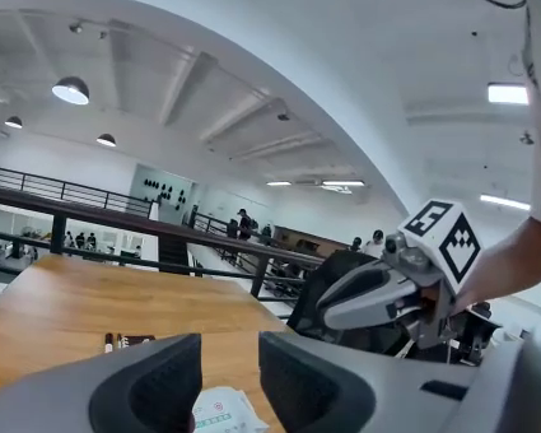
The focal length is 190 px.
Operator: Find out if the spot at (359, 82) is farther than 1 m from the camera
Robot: yes
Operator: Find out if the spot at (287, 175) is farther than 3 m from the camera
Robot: yes
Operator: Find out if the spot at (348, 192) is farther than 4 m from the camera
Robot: yes
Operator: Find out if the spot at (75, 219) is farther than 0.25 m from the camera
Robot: yes
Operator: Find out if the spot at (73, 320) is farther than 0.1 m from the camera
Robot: yes
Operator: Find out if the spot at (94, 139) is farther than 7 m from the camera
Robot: no
